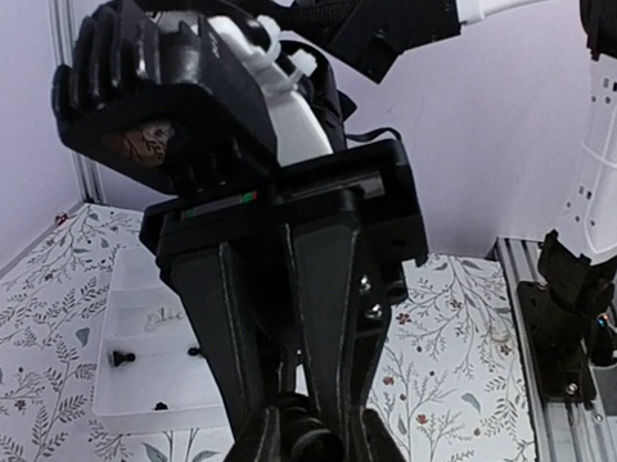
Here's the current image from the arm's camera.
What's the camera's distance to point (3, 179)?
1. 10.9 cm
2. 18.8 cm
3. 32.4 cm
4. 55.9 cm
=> 4. 55.9 cm
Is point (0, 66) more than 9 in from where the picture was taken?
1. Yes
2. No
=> 1. Yes
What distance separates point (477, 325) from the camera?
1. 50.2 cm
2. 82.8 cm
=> 1. 50.2 cm
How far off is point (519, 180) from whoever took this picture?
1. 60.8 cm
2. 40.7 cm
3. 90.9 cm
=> 1. 60.8 cm
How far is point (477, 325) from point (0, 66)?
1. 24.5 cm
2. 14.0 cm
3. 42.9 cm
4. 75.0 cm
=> 4. 75.0 cm
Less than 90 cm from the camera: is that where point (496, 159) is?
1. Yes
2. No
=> 1. Yes
